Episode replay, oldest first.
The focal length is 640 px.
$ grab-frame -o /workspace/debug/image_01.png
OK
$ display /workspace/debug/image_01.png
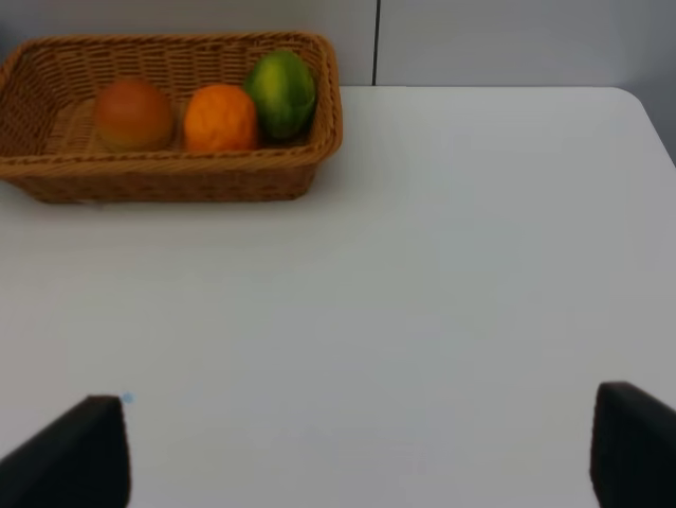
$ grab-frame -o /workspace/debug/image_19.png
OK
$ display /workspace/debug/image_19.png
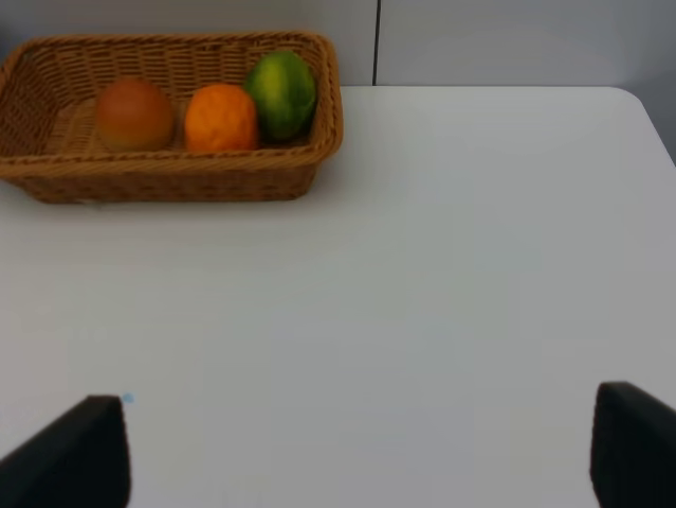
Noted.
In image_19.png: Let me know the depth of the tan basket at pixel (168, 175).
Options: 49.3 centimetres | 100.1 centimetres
49.3 centimetres
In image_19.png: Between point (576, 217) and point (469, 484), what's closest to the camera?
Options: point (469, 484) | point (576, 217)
point (469, 484)
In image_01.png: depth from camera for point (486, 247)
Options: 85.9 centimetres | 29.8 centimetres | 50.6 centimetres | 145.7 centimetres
50.6 centimetres
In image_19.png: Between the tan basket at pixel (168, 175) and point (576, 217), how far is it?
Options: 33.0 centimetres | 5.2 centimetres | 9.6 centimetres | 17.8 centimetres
33.0 centimetres
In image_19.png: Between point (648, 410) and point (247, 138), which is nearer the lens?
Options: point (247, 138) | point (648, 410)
point (648, 410)
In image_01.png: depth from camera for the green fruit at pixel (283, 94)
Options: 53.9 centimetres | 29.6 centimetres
53.9 centimetres
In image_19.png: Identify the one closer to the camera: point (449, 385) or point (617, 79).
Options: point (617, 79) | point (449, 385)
point (449, 385)
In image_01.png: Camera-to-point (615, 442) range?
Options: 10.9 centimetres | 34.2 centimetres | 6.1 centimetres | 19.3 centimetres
10.9 centimetres
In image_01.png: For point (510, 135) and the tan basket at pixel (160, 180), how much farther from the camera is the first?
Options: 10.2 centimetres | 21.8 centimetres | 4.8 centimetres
10.2 centimetres
